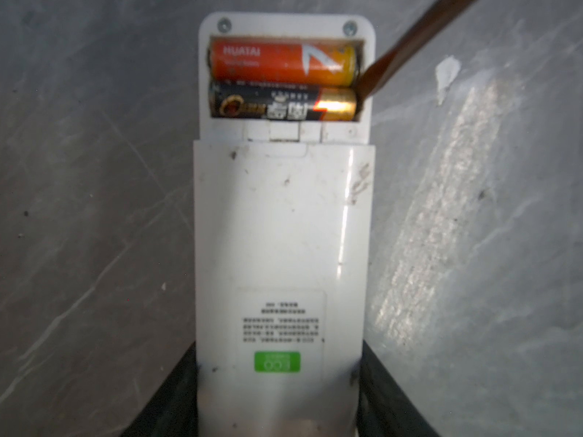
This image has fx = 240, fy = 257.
Give me the depth of the remote at <282, 235>. Use a full sentence. -> The range from the camera to the remote at <282, 235> is 74 millimetres.
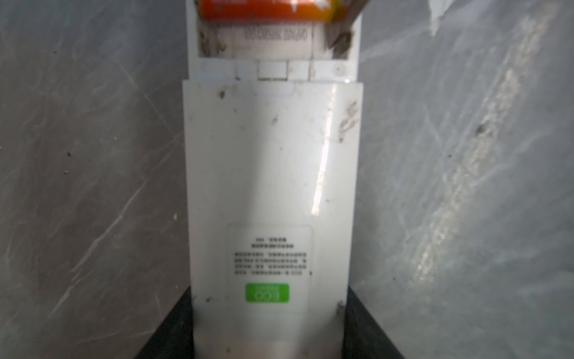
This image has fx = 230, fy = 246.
Give me the depth of the remote at <268, 161>. Use a full sentence. -> The range from the camera to the remote at <268, 161> is 71 millimetres.
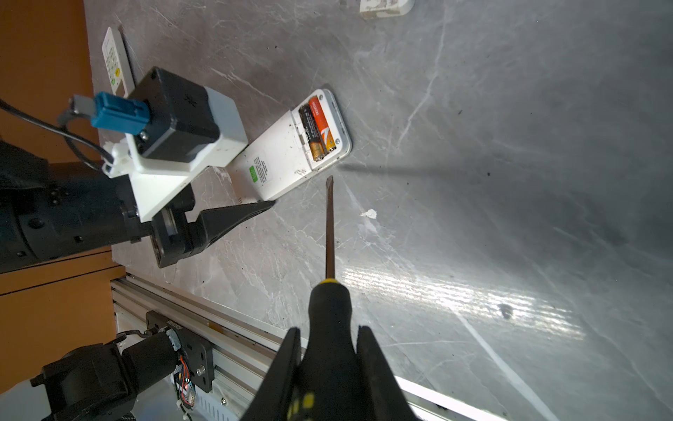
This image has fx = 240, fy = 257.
Give me the depth of the spot at <262, 116>. Use a full sentence. -> The range from the camera to the spot at <262, 116> is 244 millimetres.
